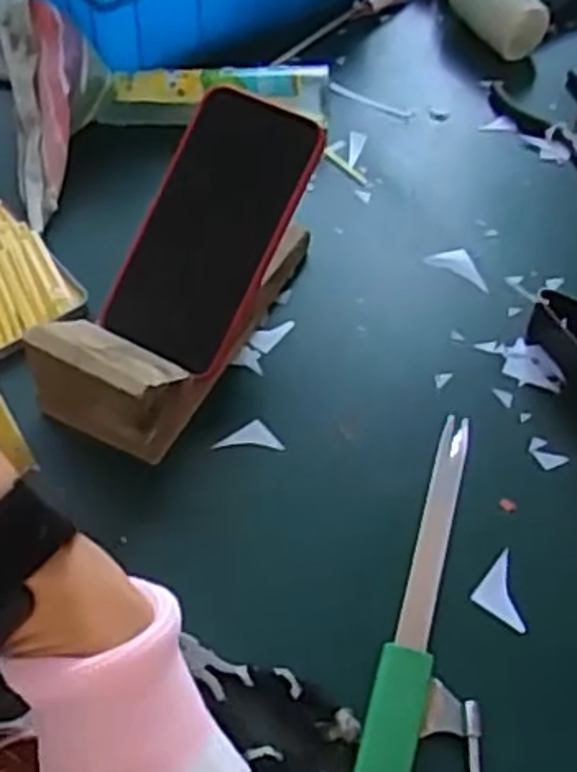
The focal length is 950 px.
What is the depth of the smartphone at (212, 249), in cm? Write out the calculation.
Opposite edges: (273, 102), (151, 355)
Physical size across the view ≈ 16.7 cm
Size in the image = √((273 − 151)² + (355 − 102)²) = 281 px
Depth = focal length × physical size ÷ size in the image = 950 × 16.7 ÷ 281 = 56.5 cm
